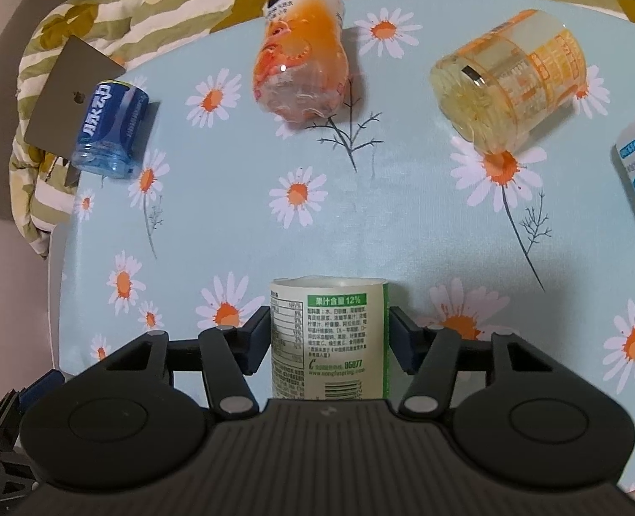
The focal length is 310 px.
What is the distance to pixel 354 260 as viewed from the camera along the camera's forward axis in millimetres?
187

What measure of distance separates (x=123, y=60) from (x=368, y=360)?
953mm

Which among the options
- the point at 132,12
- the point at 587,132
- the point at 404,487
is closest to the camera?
the point at 404,487

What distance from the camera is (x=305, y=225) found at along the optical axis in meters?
0.199

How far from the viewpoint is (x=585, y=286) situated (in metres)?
0.136

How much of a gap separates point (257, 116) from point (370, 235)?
0.409 feet

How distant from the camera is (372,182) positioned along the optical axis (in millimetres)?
185

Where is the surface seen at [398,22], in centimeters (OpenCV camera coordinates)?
(6.0, -17.5, 18.0)

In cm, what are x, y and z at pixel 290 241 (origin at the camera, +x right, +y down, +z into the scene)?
(-1.8, -1.0, 20.2)

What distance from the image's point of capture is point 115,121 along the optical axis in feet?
0.737

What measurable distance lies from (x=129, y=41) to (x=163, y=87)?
68.5 centimetres

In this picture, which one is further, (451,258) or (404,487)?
(451,258)

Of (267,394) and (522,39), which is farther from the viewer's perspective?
(267,394)

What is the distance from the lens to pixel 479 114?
0.128 metres

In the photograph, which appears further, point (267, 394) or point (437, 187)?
point (267, 394)

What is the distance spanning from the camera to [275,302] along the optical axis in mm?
126

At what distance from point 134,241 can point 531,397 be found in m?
0.305

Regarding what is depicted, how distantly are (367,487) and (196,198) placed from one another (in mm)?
235

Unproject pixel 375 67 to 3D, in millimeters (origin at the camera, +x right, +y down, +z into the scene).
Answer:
(39, -131, 186)

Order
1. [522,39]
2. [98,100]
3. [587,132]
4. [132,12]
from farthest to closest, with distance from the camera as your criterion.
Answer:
[132,12], [98,100], [587,132], [522,39]

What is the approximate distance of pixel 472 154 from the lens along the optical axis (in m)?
0.163

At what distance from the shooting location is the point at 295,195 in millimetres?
202

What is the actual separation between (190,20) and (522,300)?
80.1 centimetres
